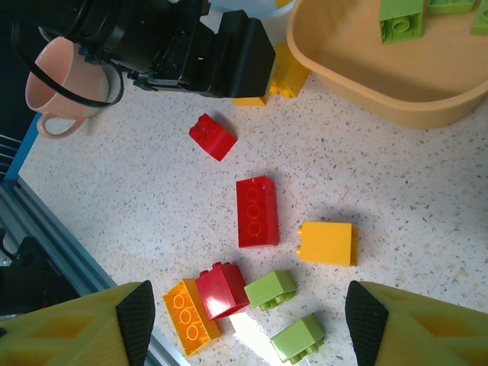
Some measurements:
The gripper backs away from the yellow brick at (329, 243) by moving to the left.
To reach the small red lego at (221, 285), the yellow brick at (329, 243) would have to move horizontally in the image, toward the left.
